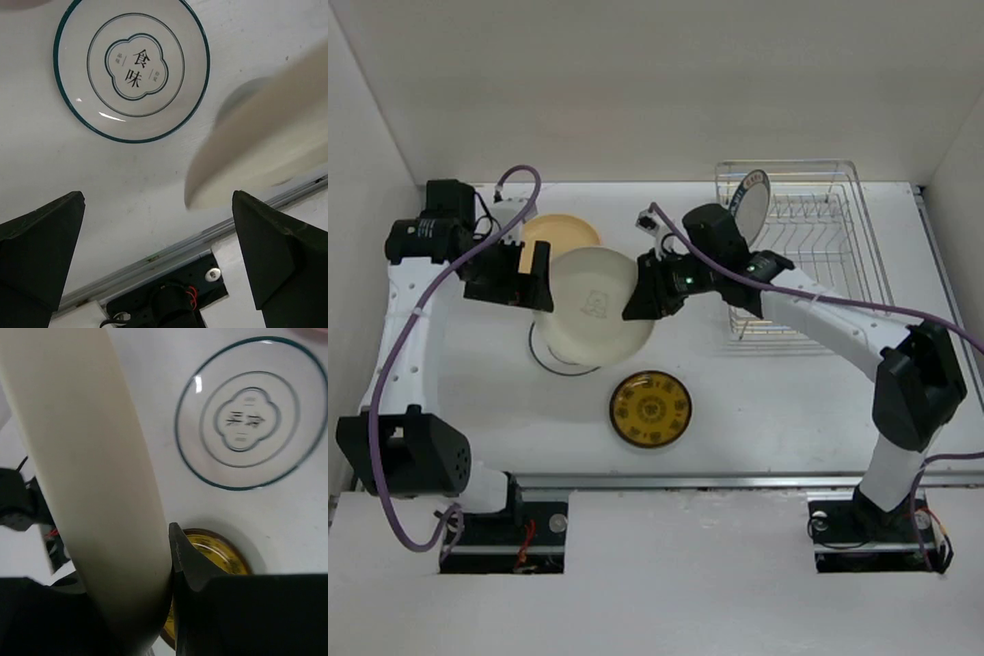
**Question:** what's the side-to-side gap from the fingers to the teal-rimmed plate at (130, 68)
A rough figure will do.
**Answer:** Close to 0.04 metres left.

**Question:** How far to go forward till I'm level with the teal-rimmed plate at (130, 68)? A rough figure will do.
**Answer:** Looks like 0.21 metres.

